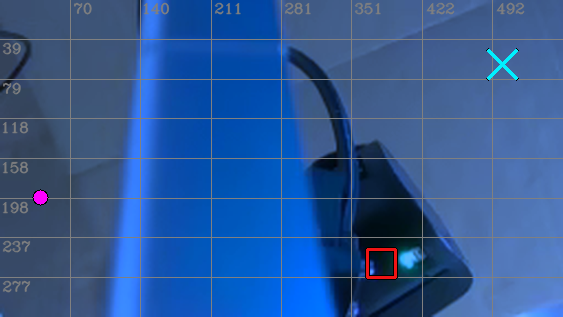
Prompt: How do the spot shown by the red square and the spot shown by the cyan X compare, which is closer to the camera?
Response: the spot shown by the red square

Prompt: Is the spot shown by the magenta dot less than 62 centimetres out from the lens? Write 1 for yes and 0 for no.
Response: 0

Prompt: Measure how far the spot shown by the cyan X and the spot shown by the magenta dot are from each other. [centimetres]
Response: 60.7 centimetres

